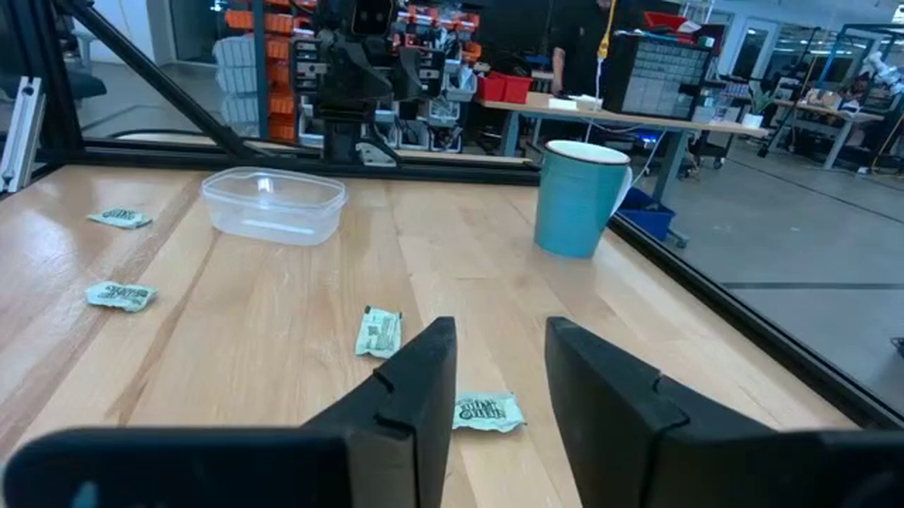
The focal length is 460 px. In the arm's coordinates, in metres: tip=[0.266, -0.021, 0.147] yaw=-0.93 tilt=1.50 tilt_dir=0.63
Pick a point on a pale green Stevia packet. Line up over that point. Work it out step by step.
Pale green Stevia packet: at (127, 297)
Spot straight below the gripper: below the image
Gap right in the image ≈ -0.253 m
Gap up in the image ≈ 0.218 m
Image right, in the arm's axes = (cos(yaw), sin(yaw)) = (cos(-0.93), sin(-0.93)) = (0.598, -0.802)
Image up, in the arm's axes = (-sin(yaw), cos(yaw)) = (0.802, 0.598)
Move = gap right × image right + gap up × image up = -0.253 × (0.598, -0.802) + 0.218 × (0.802, 0.598) = (0.024, 0.333) m
Goal = tip + move = (0.266, -0.021) + (0.024, 0.333) = (0.290, 0.312) m
Distance to move = √(0.024² + 0.333²) = 0.334 m
Already lined up (within 0.02 m)? 0.334 ≥ 0.02, so no
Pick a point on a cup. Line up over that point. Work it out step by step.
Cup: at (585, 177)
Spot straight below the gripper: below the image
Gap right in the image ≈ 0.135 m
Gap up in the image ≈ 0.385 m
Image right, in the arm's axes = (cos(yaw), sin(yaw)) = (cos(-0.93), sin(-0.93)) = (0.598, -0.802)
Image up, in the arm's axes = (-sin(yaw), cos(yaw)) = (0.802, 0.598)
Move = gap right × image right + gap up × image up = 0.135 × (0.598, -0.802) + 0.385 × (0.802, 0.598) = (0.390, 0.122) m
Goal = tip + move = (0.266, -0.021) + (0.390, 0.122) = (0.656, 0.101) m
Distance to move = √(0.390² + 0.122²) = 0.409 m
Already lined up (within 0.02 m)? 0.409 ≥ 0.02, so no
